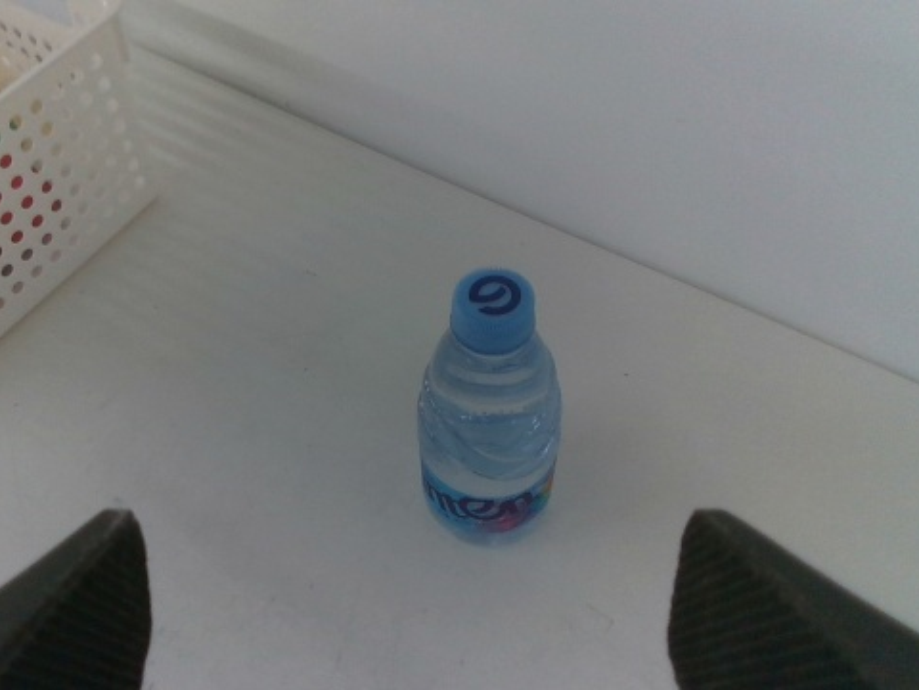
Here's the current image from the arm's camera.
- how much to nudge the hand left or right for the bottle at (489, 395)
No need to be exact. Say it as you would aloud.
- right: four centimetres
- How much further along its pointing direction must the tool tip go to reach the level of the bottle at (489, 395)? No need to be exact. Say it as you would aloud.
- twenty-two centimetres
